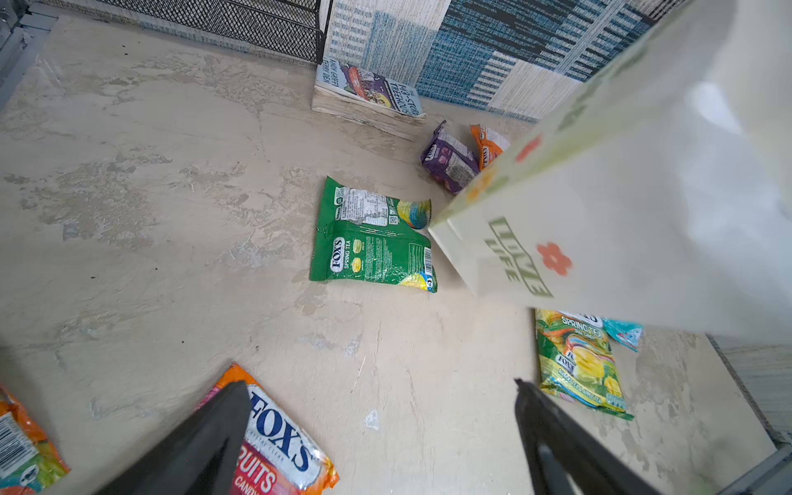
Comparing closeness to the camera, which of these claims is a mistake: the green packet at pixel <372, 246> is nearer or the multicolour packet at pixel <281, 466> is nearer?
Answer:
The green packet is nearer
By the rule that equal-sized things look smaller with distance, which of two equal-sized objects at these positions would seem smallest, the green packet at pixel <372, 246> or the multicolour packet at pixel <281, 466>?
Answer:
The green packet
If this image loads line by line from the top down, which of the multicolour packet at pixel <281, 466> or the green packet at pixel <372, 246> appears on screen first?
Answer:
The green packet
